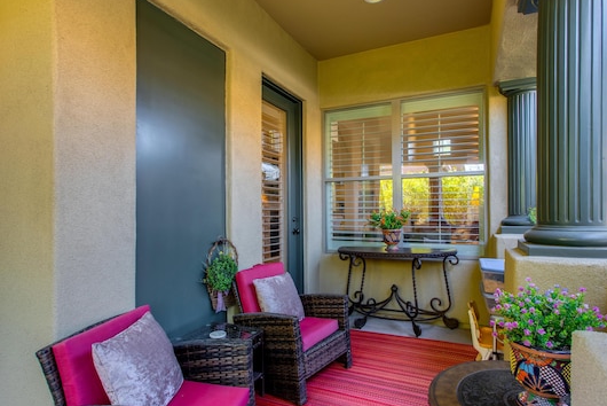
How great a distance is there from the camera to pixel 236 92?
120 inches

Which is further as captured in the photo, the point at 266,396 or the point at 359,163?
the point at 359,163

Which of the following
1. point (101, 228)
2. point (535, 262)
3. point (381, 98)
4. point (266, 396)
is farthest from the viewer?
point (381, 98)

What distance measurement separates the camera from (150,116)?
2.29 meters

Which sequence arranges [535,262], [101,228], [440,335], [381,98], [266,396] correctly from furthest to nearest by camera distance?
[381,98] > [440,335] > [266,396] > [101,228] > [535,262]

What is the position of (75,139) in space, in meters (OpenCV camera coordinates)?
(-1.15, -0.32, 1.80)

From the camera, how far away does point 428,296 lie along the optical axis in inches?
157

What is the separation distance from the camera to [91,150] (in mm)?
1876

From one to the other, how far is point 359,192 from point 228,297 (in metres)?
2.31

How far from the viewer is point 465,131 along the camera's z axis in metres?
3.97

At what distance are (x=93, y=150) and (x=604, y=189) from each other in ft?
8.07

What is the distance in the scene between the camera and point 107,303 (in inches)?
74.5

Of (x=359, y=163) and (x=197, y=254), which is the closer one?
(x=197, y=254)

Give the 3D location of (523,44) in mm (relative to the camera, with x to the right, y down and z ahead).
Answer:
(1640, -1177, 2599)

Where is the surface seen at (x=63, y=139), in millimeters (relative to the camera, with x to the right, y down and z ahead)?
(-1170, -309, 1750)

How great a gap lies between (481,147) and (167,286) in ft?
11.4

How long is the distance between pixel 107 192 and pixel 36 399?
3.53ft

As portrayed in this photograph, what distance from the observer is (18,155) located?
1.84 metres

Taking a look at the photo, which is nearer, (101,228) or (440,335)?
(101,228)

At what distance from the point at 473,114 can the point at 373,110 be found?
1164 millimetres

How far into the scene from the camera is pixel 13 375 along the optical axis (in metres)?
1.83

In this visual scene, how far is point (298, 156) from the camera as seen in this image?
4252 millimetres

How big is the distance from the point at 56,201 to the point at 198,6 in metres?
1.78
